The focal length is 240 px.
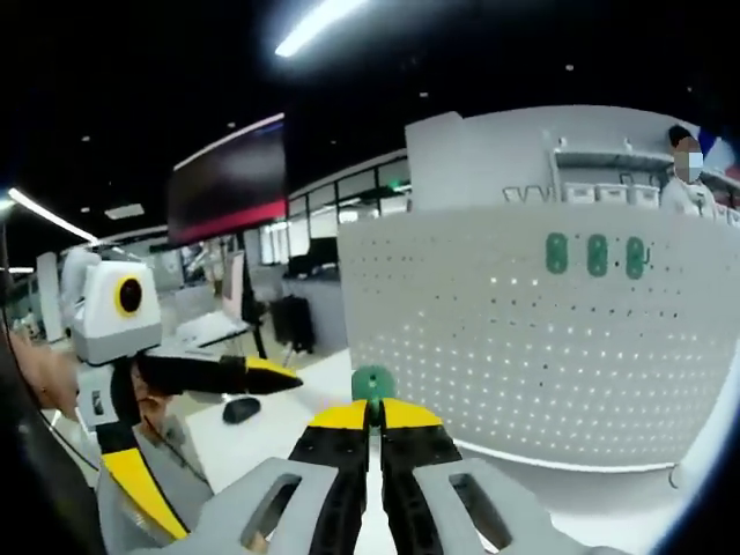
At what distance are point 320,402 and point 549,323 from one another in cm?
47.1

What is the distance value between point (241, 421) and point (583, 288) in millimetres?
624

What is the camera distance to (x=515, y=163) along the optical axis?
210.7 cm

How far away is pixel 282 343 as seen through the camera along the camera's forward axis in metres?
2.70

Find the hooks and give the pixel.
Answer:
[596,254]

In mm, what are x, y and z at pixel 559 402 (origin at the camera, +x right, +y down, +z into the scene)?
(236, 150, 221)

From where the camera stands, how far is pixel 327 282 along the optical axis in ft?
8.12

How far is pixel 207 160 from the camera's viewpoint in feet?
2.02

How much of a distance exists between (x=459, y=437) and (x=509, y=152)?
2818mm

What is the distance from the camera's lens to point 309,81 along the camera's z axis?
1.76 metres

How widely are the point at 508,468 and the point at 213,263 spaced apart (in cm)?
478.0

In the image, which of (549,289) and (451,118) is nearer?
(549,289)

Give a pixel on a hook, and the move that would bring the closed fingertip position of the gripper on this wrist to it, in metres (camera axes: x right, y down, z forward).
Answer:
(371,382), offset (-0.013, -0.001, 0.004)

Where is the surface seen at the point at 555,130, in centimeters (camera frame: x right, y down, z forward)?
(193.0, -166.8, 166.9)

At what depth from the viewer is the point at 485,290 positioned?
27.5cm

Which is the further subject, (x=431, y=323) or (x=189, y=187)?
(x=189, y=187)

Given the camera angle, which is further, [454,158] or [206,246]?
[206,246]

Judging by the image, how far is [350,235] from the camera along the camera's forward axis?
404mm

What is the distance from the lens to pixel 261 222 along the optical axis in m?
0.63
